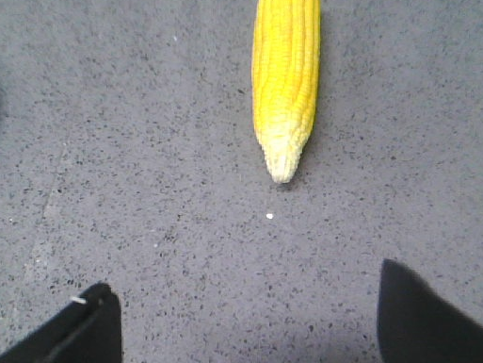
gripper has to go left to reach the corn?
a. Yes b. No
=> b
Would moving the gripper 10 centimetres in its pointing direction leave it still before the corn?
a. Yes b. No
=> a
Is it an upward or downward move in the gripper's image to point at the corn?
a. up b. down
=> a
